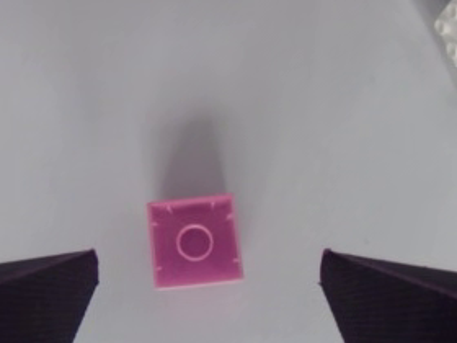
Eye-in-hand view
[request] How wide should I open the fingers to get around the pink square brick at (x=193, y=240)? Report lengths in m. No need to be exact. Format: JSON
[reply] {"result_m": 0.03}
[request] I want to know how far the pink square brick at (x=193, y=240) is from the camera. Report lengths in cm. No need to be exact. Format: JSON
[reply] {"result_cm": 13}
